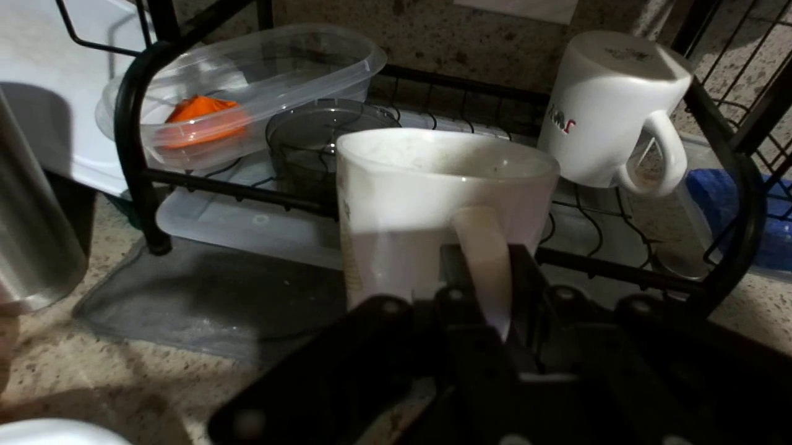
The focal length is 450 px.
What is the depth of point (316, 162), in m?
0.380
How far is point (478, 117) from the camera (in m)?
0.493
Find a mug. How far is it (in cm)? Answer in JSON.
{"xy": [625, 78], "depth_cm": 33.0}
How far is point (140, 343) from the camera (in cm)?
30.9
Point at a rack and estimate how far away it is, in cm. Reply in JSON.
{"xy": [487, 104], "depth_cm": 49.0}
